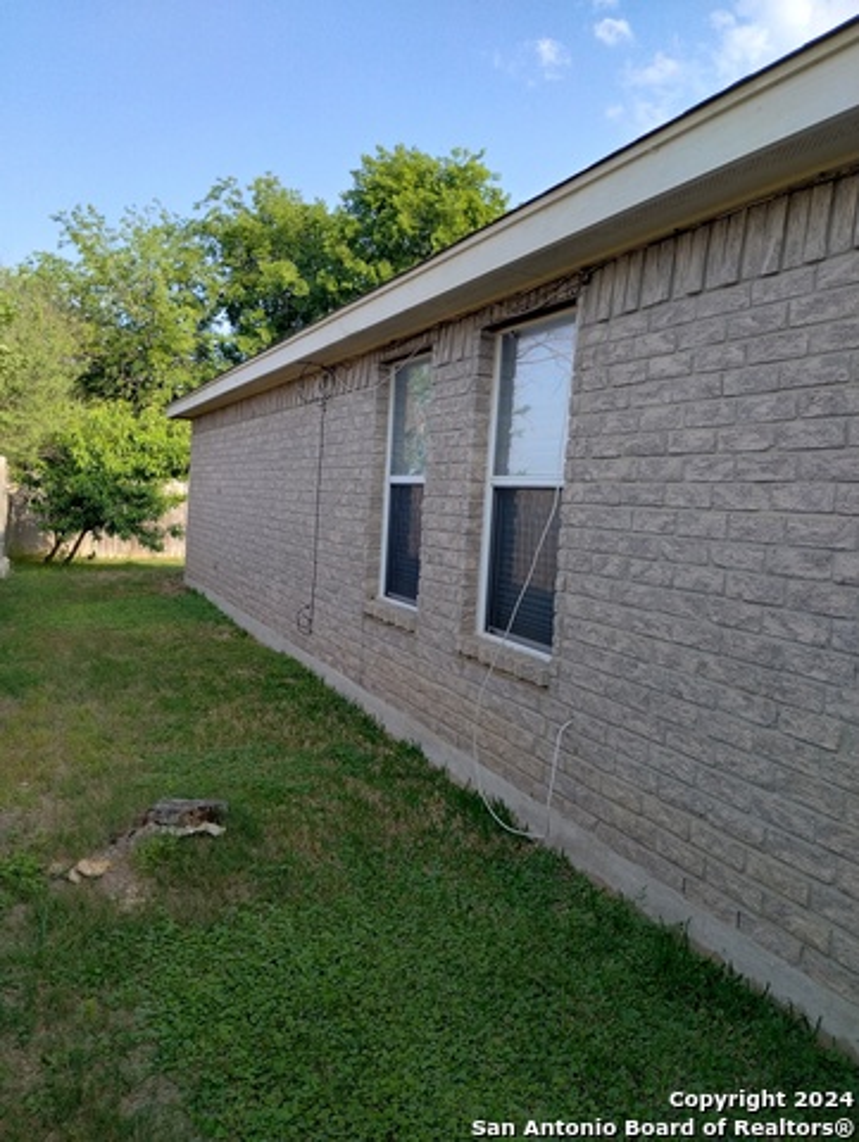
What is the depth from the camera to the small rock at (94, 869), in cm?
341.0
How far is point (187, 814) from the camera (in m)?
3.959
